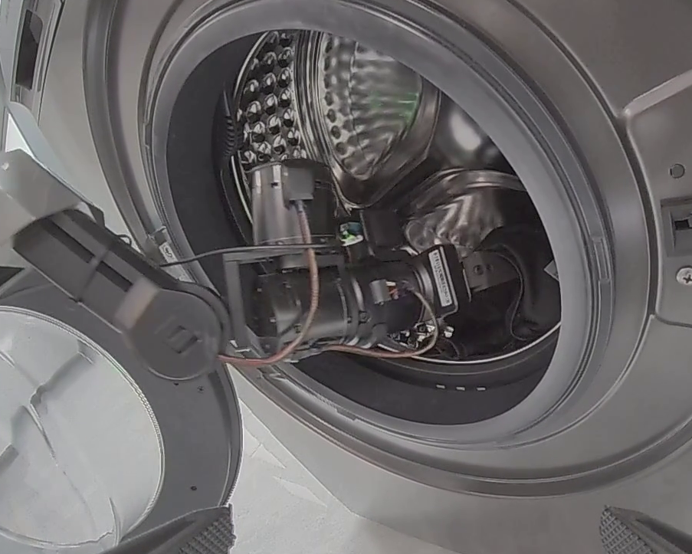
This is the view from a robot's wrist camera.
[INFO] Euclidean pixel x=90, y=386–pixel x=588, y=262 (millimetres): 401
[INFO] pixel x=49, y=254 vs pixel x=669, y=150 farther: pixel x=49, y=254
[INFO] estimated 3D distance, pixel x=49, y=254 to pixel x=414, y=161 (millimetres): 403
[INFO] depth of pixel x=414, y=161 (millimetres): 488
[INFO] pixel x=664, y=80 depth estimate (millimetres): 90
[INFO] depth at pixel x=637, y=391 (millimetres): 157
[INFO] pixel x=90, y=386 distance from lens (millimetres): 334
